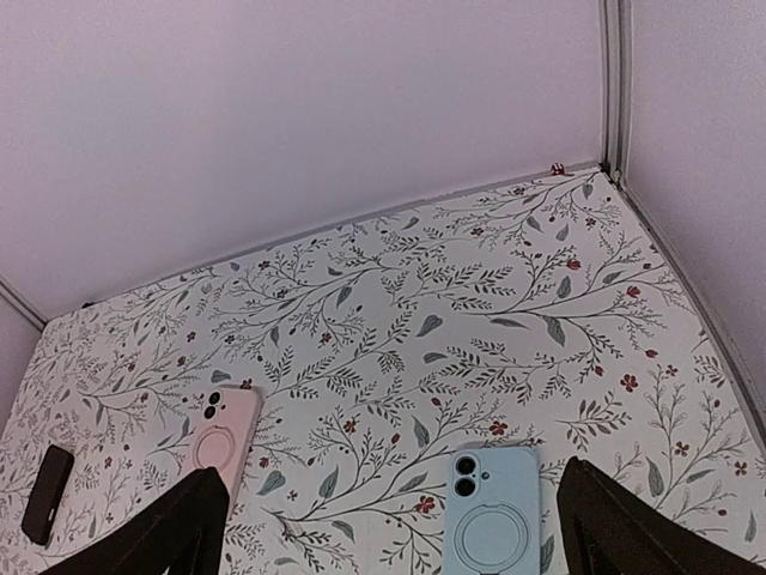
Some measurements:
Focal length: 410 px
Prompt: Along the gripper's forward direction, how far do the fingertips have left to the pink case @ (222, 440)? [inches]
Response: About 8.6 in.

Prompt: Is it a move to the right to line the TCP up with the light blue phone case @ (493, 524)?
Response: Yep.

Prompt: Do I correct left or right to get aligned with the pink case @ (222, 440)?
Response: Left!

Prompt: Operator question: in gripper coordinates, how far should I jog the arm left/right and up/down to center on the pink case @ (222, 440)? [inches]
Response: The gripper should go 6.7 in to the left and 8.8 in down.

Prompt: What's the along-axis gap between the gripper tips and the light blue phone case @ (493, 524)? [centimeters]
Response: 10.4 cm from the fingertips.

